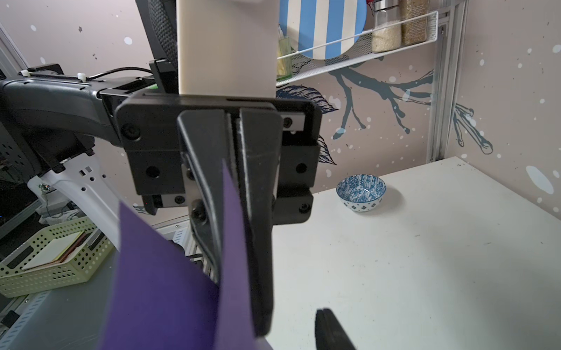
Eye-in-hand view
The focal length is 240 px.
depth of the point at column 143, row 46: 57 cm
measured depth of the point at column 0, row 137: 28 cm
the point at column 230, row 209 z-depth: 8 cm
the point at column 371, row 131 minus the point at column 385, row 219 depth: 17 cm
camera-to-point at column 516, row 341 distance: 33 cm
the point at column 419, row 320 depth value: 37 cm
